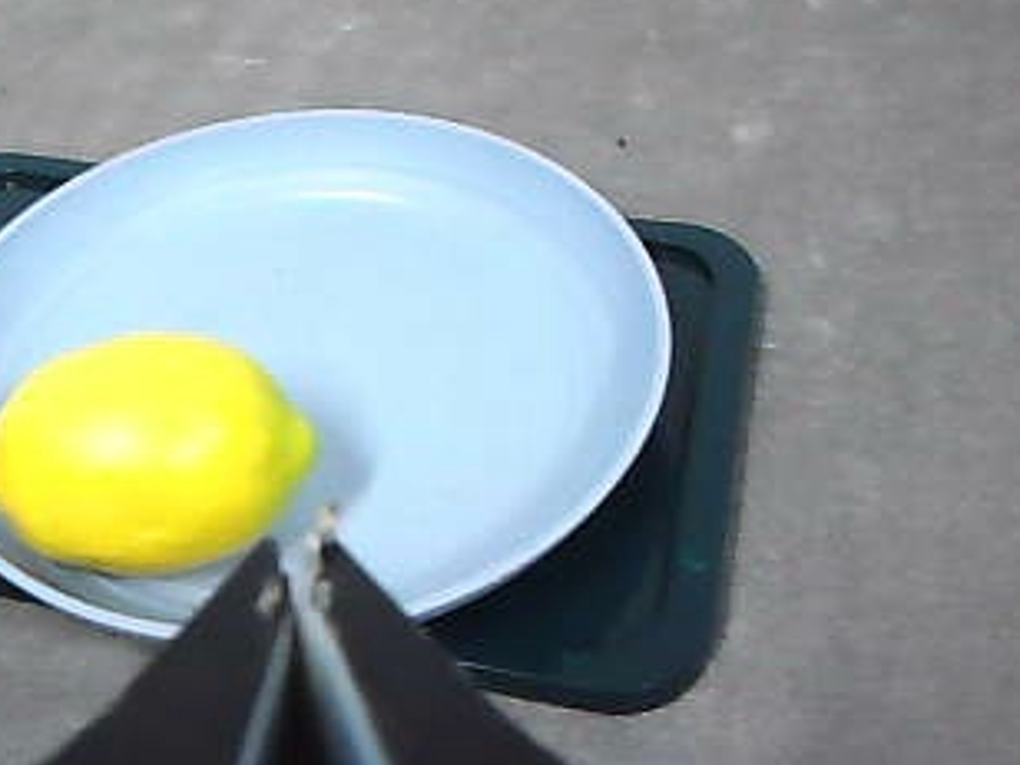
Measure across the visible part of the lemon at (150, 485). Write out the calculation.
True size ≈ 5.6 cm
Edges: (150, 332), (150, 574)
Apparent size = 574 − 332 = 242 px
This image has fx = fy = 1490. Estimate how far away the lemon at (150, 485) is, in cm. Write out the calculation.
Distance = focal length × true size ÷ apparent size = 1490 × 5.6 ÷ 242 = 34.5 cm
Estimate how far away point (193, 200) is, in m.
0.458
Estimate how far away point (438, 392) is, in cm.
40.0
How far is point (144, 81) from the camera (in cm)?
54.9
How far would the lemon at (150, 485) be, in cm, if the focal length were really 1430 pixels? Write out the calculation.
Distance = focal length × true size ÷ apparent size = 1430 × 5.6 ÷ 242 = 33.1 cm
